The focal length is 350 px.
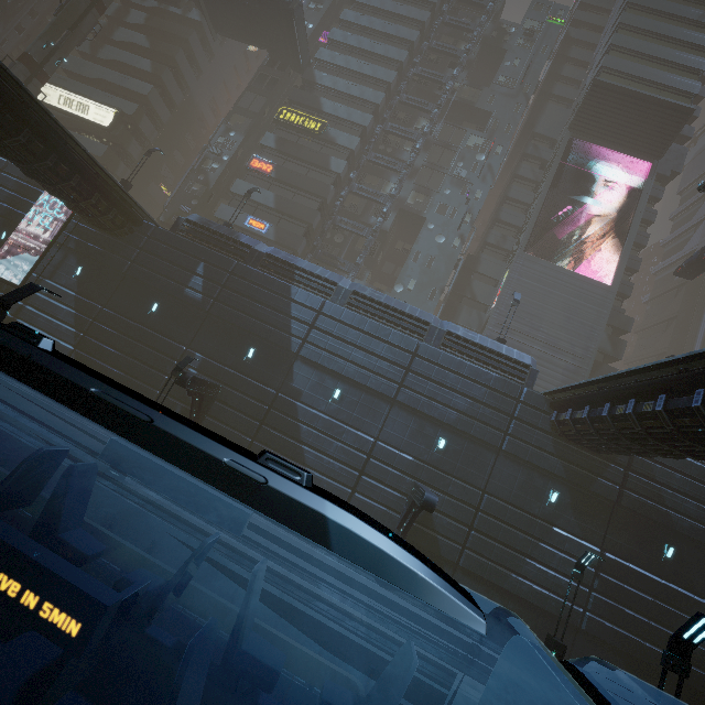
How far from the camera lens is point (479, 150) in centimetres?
3766

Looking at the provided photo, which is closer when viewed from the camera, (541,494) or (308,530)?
(308,530)

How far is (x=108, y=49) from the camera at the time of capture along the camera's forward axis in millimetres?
41625

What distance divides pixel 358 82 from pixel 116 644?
4591 cm

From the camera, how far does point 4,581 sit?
180 centimetres

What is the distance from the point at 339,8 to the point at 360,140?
70.1 ft

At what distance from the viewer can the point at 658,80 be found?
33250 millimetres

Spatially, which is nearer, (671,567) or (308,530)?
(308,530)

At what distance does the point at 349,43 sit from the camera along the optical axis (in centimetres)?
3778

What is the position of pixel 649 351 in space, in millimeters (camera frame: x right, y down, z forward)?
(45662, -85, 54219)

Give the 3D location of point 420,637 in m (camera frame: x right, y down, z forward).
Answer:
(2.59, 10.88, 13.47)

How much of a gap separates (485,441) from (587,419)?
4889 millimetres

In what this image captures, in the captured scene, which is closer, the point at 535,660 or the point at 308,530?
the point at 308,530

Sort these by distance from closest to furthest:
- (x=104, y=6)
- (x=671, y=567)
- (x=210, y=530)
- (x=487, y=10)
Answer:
(x=210, y=530)
(x=671, y=567)
(x=104, y=6)
(x=487, y=10)

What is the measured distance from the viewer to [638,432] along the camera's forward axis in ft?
42.3

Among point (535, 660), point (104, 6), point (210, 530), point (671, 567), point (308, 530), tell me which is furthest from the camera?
point (104, 6)

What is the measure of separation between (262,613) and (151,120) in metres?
52.1

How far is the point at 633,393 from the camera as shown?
42.0 feet

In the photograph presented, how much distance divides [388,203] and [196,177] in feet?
65.4

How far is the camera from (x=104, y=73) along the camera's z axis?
40.8m

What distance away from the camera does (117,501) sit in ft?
41.2

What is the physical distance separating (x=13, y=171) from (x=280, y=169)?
65.0 feet

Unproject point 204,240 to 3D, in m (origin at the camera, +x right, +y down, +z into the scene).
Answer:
(-9.51, -7.18, 22.62)
